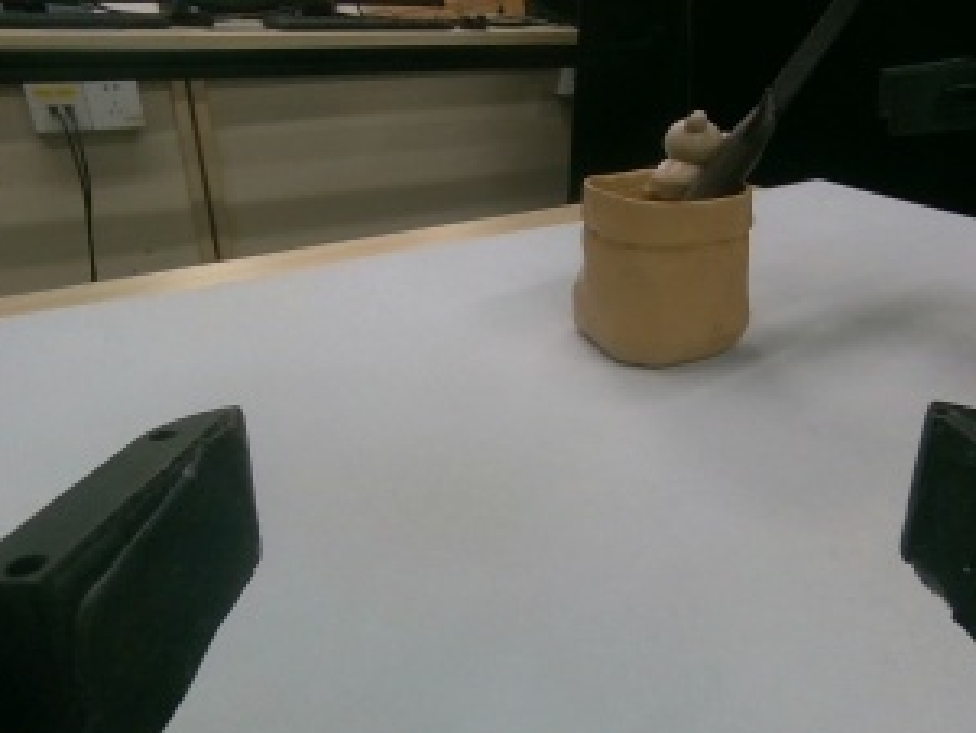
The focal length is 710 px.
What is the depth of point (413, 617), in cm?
19.6
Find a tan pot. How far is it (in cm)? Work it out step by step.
Pixel: (659, 296)
Edges: (585, 265), (747, 271)
Size in the image = √((747 - 585)² + (271 - 265)²) = 162 px
Real size ≈ 7.4 cm
Distance from the camera = focal length × real size / size in the image = 710 × 7.4 / 162 = 32.4 cm
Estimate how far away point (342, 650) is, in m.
0.186
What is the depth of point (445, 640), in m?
0.190
